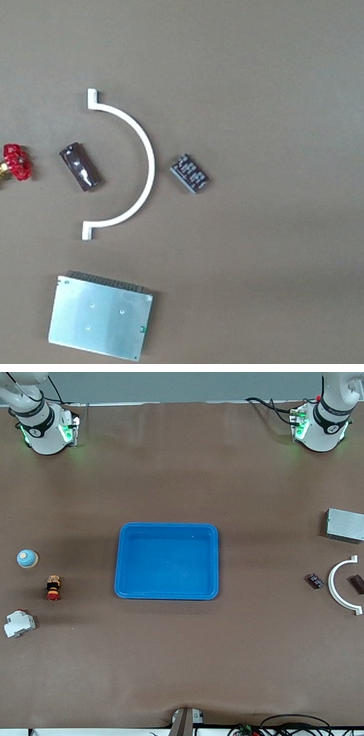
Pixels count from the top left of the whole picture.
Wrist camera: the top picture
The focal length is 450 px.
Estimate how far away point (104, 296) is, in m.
0.604
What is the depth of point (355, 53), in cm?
56.5
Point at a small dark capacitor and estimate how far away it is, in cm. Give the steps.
Pixel: (81, 167)
Endpoints: (68, 146), (96, 188)
Apparent span = √((96 - 68)² + (188 - 146)²) = 50 px
Physical span ≈ 6.4 cm
Distance = focal length · physical span / apparent span = 450 · 6.4 / 50 = 57.6 cm
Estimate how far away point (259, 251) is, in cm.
61.8
